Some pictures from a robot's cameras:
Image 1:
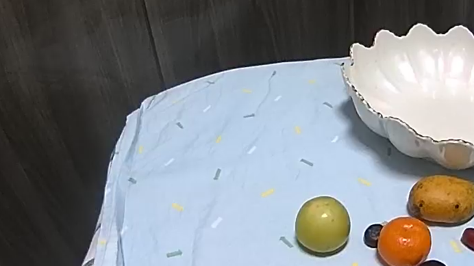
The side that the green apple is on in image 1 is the right.
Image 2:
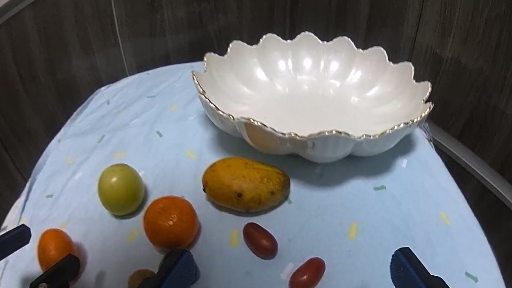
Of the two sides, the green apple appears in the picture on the left.
